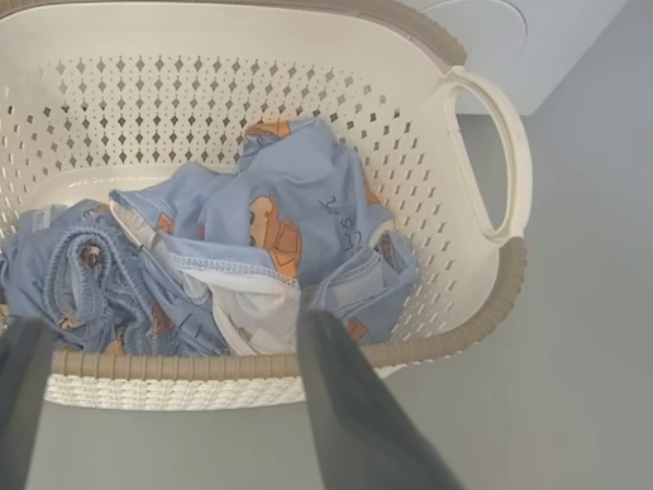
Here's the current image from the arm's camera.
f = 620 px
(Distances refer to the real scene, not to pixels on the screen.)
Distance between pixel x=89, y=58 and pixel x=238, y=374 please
8 in
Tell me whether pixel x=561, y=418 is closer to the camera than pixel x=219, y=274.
no
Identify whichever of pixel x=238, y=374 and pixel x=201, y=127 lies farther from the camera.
pixel x=201, y=127
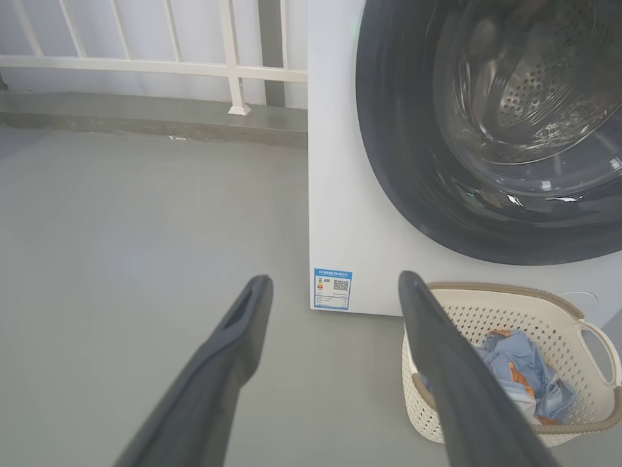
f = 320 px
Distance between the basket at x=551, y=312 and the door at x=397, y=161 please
15 in
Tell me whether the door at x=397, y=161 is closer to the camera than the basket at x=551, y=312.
yes
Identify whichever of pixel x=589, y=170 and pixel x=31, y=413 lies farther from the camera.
pixel x=31, y=413
